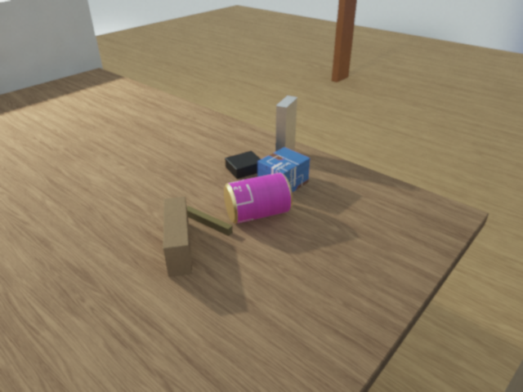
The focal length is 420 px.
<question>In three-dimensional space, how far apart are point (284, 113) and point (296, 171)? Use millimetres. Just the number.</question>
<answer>135</answer>
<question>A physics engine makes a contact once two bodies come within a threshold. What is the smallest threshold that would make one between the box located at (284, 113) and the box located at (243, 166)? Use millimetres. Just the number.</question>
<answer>43</answer>
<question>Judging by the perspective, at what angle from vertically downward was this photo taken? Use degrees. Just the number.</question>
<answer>55</answer>
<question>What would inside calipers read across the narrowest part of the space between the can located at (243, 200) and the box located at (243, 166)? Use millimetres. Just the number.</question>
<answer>93</answer>
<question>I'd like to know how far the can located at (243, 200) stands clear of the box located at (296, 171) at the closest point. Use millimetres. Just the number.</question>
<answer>6</answer>
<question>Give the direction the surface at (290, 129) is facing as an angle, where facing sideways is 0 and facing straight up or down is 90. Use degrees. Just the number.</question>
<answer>0</answer>
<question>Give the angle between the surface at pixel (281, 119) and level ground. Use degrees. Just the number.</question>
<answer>90</answer>
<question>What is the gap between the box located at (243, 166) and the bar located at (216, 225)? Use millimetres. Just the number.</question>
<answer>143</answer>
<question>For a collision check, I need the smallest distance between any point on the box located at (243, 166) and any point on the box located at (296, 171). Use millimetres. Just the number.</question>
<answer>29</answer>
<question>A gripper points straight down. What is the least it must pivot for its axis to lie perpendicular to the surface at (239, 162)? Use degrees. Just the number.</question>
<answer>0</answer>
